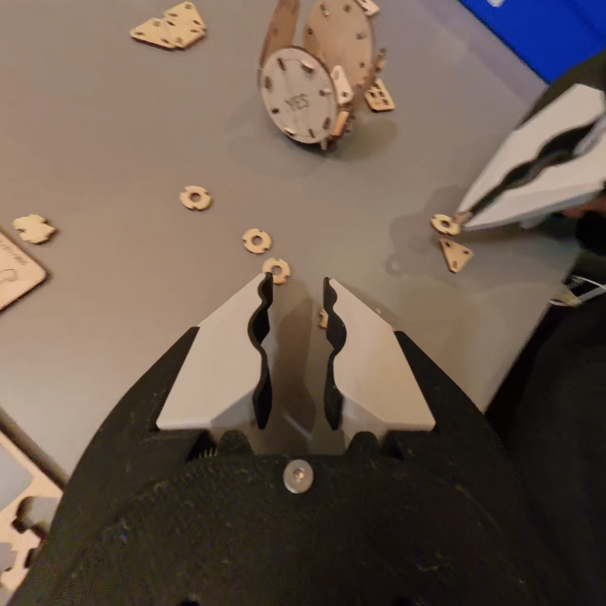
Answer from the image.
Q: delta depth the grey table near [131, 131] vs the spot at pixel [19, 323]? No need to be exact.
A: 42 millimetres
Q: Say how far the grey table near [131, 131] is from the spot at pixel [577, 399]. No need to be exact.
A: 329 millimetres
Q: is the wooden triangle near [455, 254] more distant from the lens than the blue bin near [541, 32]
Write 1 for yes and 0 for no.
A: 0
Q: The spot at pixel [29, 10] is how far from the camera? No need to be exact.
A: 174 millimetres
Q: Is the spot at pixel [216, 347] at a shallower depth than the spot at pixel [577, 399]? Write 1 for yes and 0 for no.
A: 1
